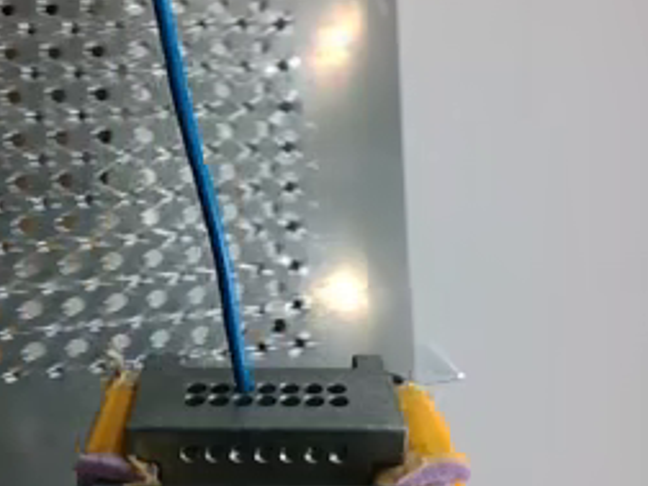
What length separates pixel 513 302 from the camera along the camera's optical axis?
17.47 inches

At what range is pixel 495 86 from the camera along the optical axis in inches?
17.16

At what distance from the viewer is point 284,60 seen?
0.392m

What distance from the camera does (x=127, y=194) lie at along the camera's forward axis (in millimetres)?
369

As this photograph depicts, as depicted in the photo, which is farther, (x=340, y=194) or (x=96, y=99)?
(x=340, y=194)

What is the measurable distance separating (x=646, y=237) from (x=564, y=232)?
0.175 ft

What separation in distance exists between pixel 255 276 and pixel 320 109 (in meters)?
0.090

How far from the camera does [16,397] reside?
35.3 centimetres

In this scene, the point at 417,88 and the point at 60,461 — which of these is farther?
the point at 417,88

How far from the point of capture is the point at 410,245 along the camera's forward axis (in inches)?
16.67

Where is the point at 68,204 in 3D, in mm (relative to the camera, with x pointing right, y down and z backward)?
(-122, -19, -361)

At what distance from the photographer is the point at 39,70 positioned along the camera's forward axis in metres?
0.360

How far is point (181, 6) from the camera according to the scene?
1.241 feet

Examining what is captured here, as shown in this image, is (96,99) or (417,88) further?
(417,88)

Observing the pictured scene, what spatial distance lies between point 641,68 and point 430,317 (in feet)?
0.613

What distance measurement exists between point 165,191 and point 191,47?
2.79 inches

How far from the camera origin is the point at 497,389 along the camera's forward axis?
444 mm

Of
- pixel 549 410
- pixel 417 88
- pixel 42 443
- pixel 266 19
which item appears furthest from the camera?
pixel 549 410

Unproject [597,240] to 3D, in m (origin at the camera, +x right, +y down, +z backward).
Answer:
(0.155, -0.001, -0.458)

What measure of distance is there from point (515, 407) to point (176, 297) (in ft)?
0.677

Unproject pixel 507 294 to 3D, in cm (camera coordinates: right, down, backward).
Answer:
(10.2, 2.9, -44.2)

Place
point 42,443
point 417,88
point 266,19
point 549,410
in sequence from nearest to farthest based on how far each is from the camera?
1. point 42,443
2. point 266,19
3. point 417,88
4. point 549,410

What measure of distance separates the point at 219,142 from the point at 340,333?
114mm
